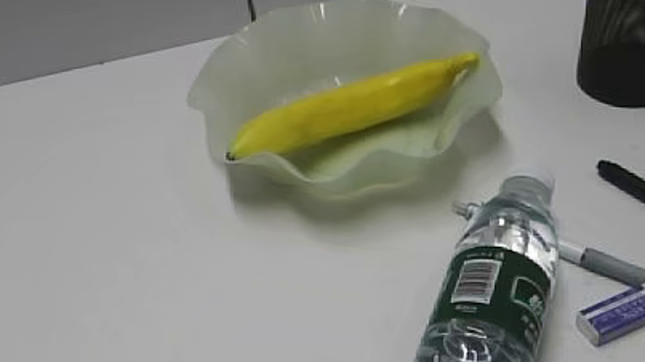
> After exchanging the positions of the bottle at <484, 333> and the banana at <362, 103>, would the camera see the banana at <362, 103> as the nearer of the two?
Yes
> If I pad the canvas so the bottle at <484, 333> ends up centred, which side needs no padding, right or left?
Left
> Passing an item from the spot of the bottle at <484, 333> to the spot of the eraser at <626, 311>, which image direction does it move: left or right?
Right
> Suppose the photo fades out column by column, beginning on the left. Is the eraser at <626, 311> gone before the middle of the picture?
No
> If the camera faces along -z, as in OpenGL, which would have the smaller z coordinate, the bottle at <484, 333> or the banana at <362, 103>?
The banana
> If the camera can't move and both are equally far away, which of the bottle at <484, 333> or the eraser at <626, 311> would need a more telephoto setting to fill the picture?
The eraser
